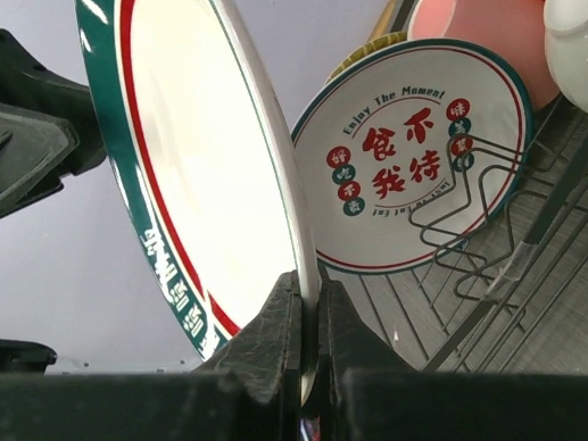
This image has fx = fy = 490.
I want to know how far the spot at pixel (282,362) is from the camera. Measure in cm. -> approx. 8.0 cm
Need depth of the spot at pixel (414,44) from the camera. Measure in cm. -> approx. 31.2 cm
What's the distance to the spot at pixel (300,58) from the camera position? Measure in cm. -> approx. 79.7 cm
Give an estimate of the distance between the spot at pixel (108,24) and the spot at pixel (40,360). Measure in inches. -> approx. 19.5 in
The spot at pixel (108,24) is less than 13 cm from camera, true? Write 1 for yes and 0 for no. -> 0
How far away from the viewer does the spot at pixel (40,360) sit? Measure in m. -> approx. 0.586 m
